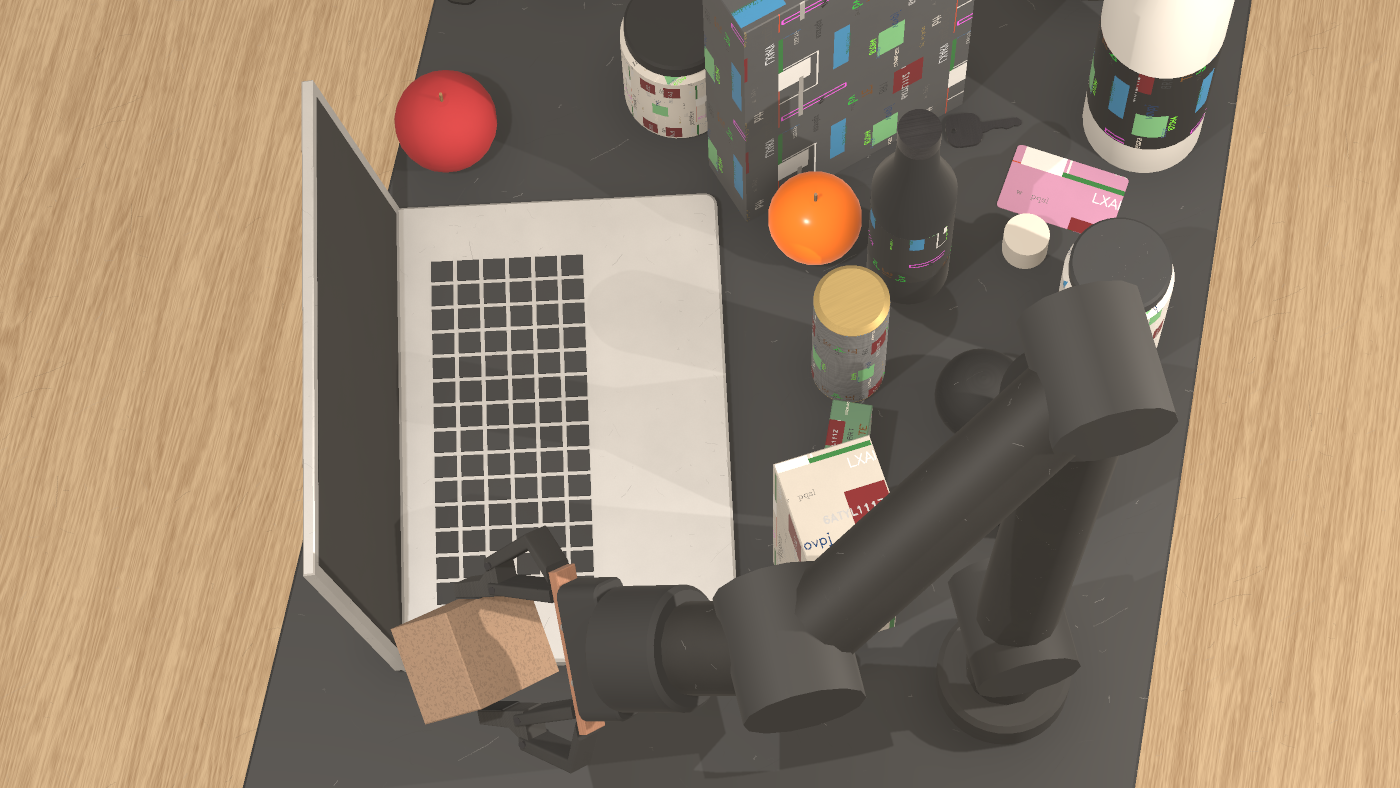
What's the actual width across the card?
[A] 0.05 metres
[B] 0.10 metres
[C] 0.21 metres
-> [A] 0.05 metres
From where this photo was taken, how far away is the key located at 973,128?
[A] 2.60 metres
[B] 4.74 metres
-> [A] 2.60 metres
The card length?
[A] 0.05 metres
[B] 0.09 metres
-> [B] 0.09 metres
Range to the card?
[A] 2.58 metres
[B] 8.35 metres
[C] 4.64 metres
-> [A] 2.58 metres
